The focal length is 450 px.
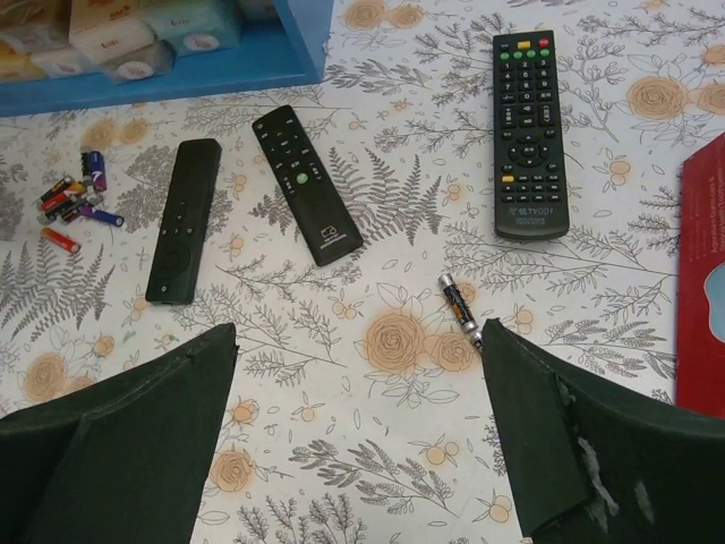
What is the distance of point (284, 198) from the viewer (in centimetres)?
36.7

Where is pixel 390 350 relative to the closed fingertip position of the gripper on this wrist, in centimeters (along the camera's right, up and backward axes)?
(2.0, -3.1, -15.7)

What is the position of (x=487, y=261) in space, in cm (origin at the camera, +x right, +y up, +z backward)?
(8.7, 1.1, -31.2)

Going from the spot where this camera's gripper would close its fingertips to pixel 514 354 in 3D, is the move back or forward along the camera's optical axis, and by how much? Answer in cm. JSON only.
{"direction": "back", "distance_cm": 3.2}

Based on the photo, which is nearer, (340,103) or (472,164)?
(472,164)

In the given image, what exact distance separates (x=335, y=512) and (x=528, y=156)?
10.56 inches

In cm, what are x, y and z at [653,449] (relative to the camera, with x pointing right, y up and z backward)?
(4.1, -2.4, -6.2)

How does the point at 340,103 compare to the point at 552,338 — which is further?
the point at 340,103

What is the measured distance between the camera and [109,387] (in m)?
0.091

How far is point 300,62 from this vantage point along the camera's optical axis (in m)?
0.379

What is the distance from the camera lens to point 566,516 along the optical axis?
88mm

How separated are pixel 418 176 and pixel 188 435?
10.96 inches

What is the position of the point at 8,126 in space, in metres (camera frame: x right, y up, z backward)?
(-0.384, 0.163, -0.477)

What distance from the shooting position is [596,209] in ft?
1.009

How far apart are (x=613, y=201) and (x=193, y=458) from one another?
30.8 centimetres

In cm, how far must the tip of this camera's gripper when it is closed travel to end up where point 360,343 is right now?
16.6

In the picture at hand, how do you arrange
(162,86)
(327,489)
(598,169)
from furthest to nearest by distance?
(162,86), (598,169), (327,489)

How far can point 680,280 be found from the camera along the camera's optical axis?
0.278 m

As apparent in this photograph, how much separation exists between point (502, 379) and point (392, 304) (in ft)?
0.623

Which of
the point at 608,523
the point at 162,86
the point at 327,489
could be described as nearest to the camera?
the point at 608,523

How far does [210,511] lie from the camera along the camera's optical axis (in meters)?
0.296

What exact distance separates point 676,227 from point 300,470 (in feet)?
0.972

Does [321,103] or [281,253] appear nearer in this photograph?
[281,253]

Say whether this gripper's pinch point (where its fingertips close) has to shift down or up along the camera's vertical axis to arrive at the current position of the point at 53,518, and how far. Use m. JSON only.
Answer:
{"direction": "down", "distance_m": 0.016}

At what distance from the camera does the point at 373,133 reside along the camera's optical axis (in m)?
0.369

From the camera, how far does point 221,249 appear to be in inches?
14.31

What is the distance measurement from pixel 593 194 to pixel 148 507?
320 mm
